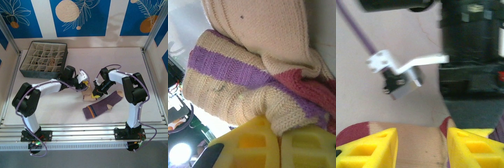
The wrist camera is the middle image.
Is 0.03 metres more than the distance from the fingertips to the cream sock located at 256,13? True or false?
false
